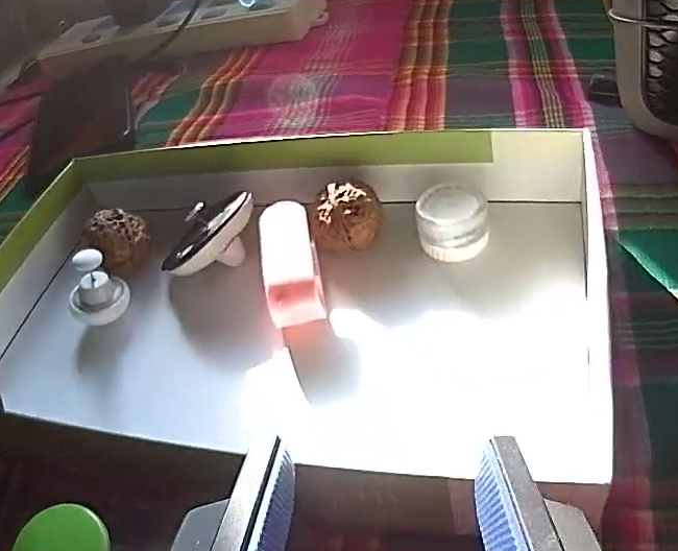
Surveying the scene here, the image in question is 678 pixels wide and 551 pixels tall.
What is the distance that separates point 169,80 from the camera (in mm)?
435

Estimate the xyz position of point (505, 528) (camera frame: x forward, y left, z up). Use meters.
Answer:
(0.093, -0.026, -0.040)

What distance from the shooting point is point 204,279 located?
0.263m

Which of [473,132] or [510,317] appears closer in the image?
[510,317]

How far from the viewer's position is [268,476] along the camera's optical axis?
104 mm

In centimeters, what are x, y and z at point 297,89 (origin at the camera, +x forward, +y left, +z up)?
(36.9, 2.5, 11.0)

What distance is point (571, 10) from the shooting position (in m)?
0.404

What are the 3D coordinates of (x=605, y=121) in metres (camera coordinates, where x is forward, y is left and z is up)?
(0.288, -0.129, 0.076)

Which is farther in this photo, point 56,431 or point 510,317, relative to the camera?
point 510,317

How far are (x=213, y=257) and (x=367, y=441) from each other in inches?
3.92

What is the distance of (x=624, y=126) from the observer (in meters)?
0.282

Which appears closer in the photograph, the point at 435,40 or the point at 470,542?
the point at 470,542

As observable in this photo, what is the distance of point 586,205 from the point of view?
8.56 inches

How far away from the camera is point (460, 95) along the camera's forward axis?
1.099ft

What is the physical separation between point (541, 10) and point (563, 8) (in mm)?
17

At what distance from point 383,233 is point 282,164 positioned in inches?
2.10

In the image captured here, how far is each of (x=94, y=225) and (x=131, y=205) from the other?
1.92 inches

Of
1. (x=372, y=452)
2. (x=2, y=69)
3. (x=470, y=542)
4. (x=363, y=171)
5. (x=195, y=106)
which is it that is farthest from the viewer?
(x=2, y=69)

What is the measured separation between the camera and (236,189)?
0.941 ft

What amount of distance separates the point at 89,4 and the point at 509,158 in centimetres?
57.6

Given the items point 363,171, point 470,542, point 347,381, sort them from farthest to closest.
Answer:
point 363,171
point 347,381
point 470,542

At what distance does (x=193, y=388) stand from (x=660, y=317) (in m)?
0.165

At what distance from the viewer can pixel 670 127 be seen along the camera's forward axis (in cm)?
25.6
